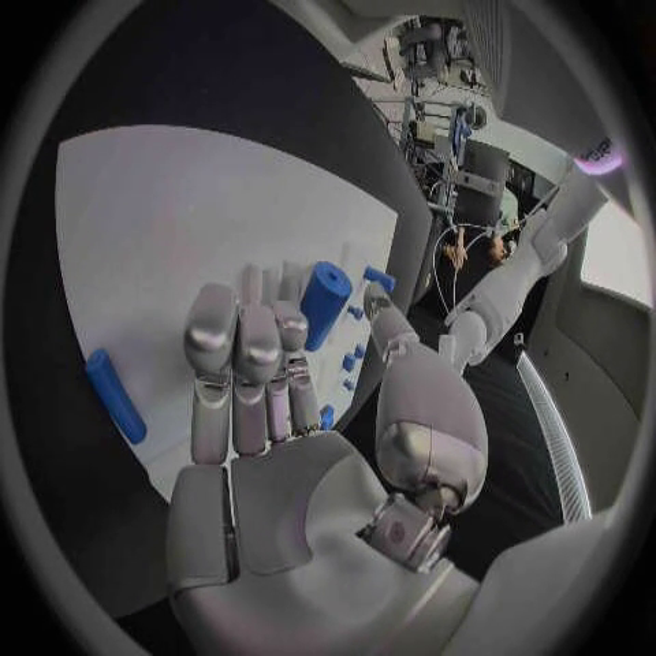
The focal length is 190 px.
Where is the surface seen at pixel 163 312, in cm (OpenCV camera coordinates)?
(-9.5, -0.6, 8.3)

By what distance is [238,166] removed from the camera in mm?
89

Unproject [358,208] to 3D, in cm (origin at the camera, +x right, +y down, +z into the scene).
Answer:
(4.1, -11.0, 19.5)

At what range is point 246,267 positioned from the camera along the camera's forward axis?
0.12 metres

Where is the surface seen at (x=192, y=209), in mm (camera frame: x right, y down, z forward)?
(-74, -52, 79)

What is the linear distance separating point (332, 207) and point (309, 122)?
6.8 cm

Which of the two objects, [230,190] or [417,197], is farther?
[417,197]

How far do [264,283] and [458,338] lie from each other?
38.9 centimetres

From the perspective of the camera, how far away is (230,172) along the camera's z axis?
0.286ft

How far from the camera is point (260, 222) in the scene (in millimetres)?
115

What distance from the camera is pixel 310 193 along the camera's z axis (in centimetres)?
13.9

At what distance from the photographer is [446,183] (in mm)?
875

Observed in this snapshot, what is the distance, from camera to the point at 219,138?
74mm

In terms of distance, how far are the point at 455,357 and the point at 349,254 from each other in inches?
11.96

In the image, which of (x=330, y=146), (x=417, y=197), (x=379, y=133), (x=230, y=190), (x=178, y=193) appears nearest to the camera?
(x=178, y=193)

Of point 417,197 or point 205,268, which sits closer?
point 205,268

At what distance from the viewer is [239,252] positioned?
0.11 meters

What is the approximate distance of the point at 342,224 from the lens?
18.2 cm

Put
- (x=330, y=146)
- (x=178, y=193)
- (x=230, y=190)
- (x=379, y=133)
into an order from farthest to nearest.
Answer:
(x=379, y=133), (x=330, y=146), (x=230, y=190), (x=178, y=193)

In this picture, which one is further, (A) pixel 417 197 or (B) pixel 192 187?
(A) pixel 417 197

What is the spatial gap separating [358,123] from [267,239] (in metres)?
0.15

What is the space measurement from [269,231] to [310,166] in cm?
5.8

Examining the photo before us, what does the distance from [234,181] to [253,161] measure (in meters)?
0.02
